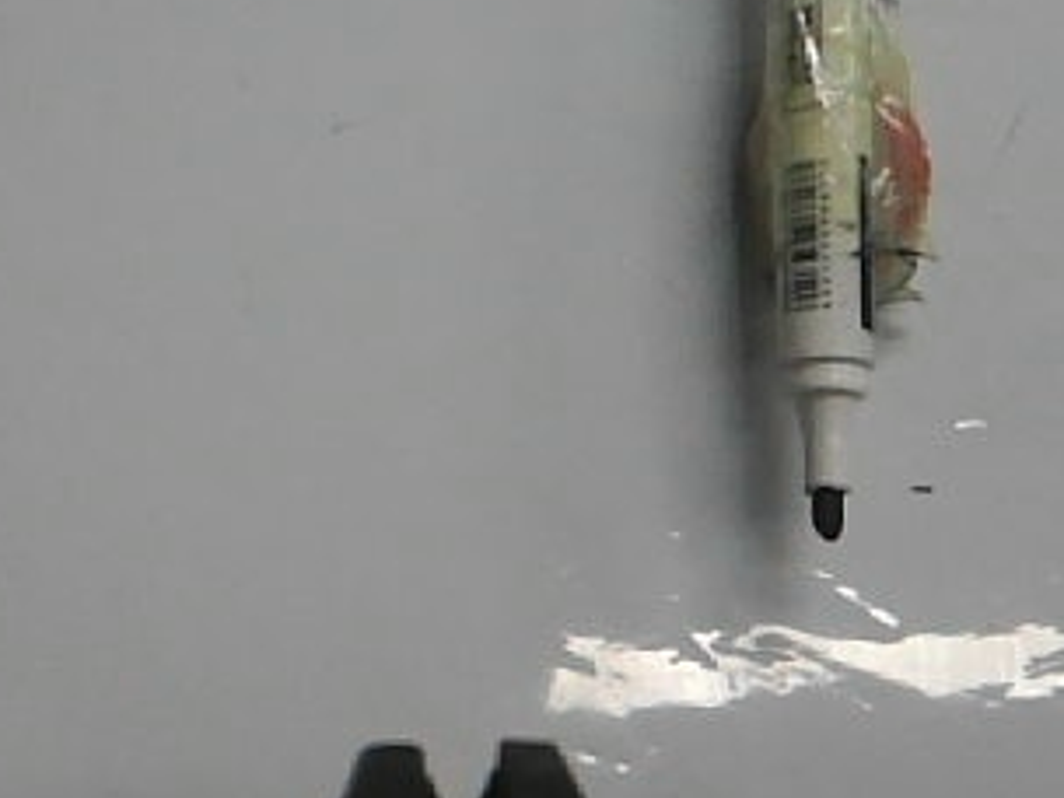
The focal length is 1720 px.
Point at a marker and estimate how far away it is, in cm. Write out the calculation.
Position in the image: (817, 106)
Edges: (761, 117), (873, 117)
Apparent span = 873 − 761 = 112 px
True span ≈ 1.7 cm
Depth = focal length × true span ÷ apparent span = 1720 × 1.7 ÷ 112 = 26.1 cm
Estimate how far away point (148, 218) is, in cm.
28.3
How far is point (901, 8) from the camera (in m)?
0.29
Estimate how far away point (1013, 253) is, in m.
0.28
